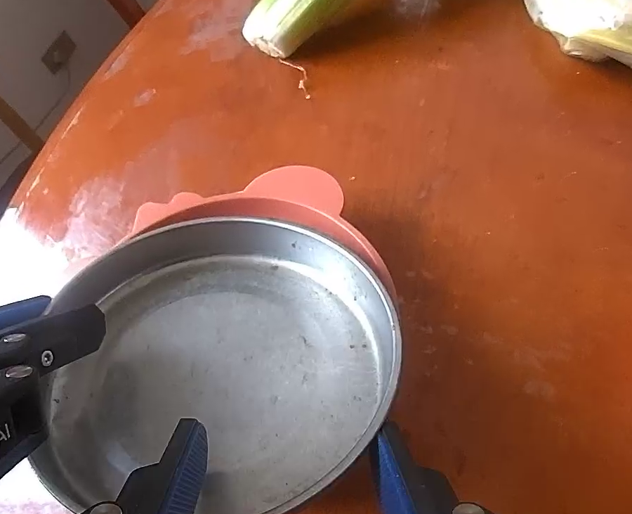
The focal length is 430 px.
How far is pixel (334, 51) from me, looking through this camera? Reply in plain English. The distance from the camera to pixel (334, 51) is 29.1 centimetres.
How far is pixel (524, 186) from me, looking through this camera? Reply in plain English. The distance from the camera to pixel (524, 186) is 22.0 centimetres.
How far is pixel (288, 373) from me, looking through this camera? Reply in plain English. The distance from the camera to pixel (288, 373) is 14.6 centimetres.
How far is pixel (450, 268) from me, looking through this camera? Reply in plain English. The distance from the camera to pixel (450, 268) is 20.4 centimetres.
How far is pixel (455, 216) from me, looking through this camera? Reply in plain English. The distance from the camera to pixel (455, 216) is 21.7 centimetres.
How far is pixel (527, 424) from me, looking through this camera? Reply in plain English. The distance from the camera to pixel (527, 424) is 16.6 centimetres.
